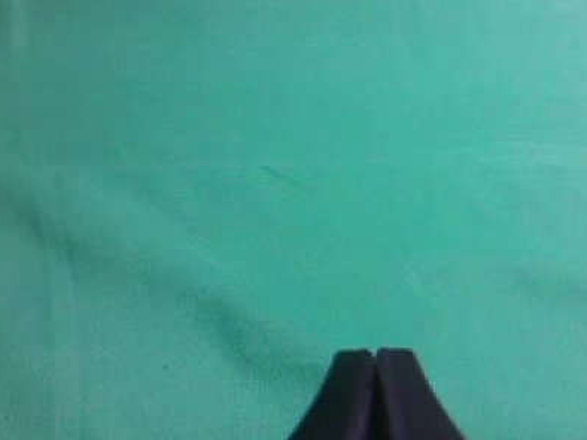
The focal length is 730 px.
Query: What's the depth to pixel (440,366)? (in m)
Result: Roughly 0.282 m from the viewpoint.
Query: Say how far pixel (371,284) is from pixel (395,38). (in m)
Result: approx 0.218 m
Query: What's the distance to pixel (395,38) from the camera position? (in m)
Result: Roughly 0.475 m.
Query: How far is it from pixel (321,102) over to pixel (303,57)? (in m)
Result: Estimated: 0.055 m.
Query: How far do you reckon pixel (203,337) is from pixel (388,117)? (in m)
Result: Roughly 0.174 m.
